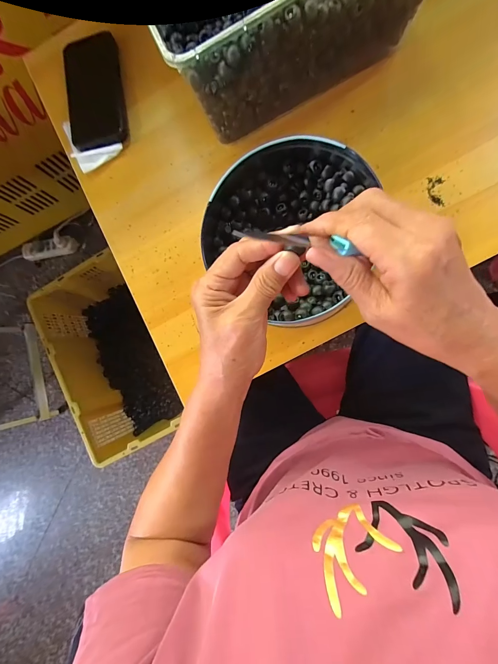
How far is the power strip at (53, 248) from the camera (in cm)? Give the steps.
Opposite edges: (21, 253), (78, 242)
Physical span parallel to the image plane ≈ 20.0 cm
Apparent span = √((78 - 21)² + (253 - 242)²) = 58 px
Focal length ≈ 290 px
Depth = focal length × physical span / apparent span = 290 × 20.0 / 58 = 100.0 cm
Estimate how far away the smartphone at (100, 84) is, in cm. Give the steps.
Opposite edges: (89, 35), (103, 148)
Physical span parallel to the image plane ≈ 16.2 cm
Apparent span = √((103 - 89)² + (148 - 35)²) = 114 px
Depth = focal length × physical span / apparent span = 290 × 16.2 / 114 = 41.2 cm
